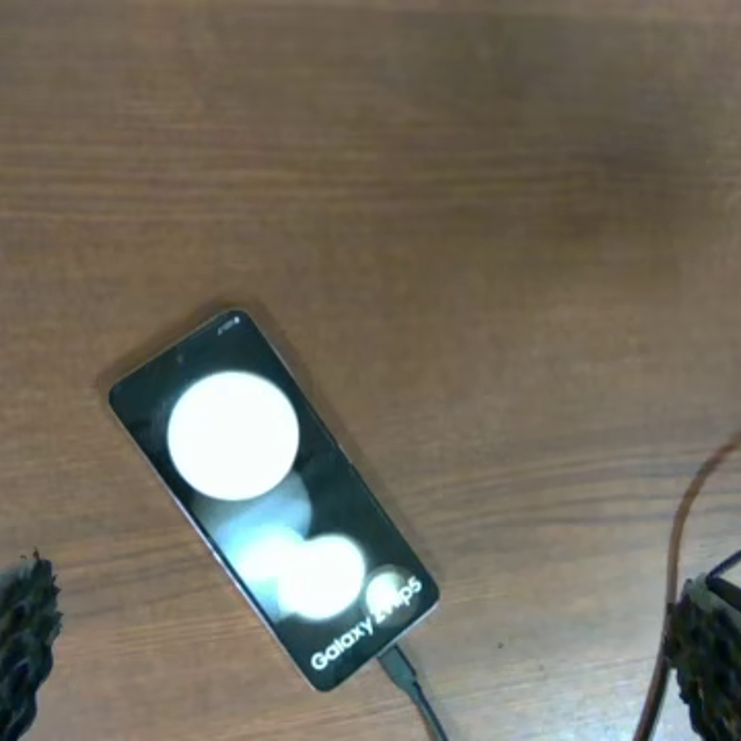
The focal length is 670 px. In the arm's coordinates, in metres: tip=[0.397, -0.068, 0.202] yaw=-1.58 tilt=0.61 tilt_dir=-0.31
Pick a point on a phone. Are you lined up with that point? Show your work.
Phone: at (268, 495)
Going straight down, the gripper lands at: (278, 504)
Offset right in the image ≈ -0.004 m
Offset up in the image ≈ 0.004 m
Image right, in the arm's axes = (cos(yaw), sin(yaw)) = (cos(-1.58), sin(-1.58)) = (-0.009, -1.000)
Image up, in the arm's axes = (-sin(yaw), cos(yaw)) = (1.000, -0.009)
Move = offset right × image right + offset up × image up = -0.004 × (-0.009, -1.000) + 0.004 × (1.000, -0.009) = (0.004, 0.004) m
New position = tip + move = (0.397, -0.068) + (0.004, 0.004) = (0.401, -0.064) m
Length of the move = √(0.004² + 0.004²) = 0.006 m
Lined up (within 0.02 m)? 0.006 < 0.02, so yes
